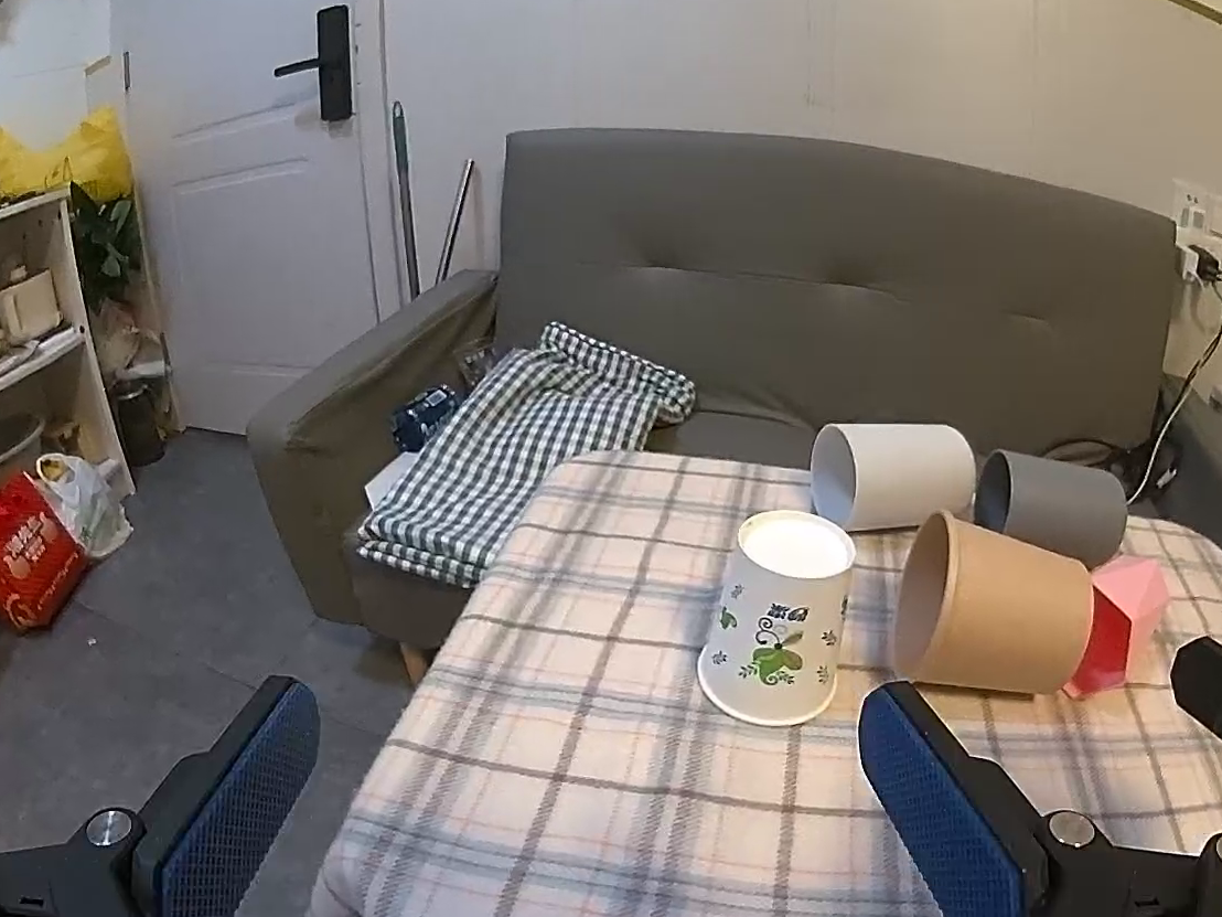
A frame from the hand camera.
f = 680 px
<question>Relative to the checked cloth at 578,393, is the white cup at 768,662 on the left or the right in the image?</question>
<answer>Right</answer>
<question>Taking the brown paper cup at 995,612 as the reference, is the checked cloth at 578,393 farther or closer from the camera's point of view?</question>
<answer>Farther</answer>
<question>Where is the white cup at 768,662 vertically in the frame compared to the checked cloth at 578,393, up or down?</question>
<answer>Down</answer>
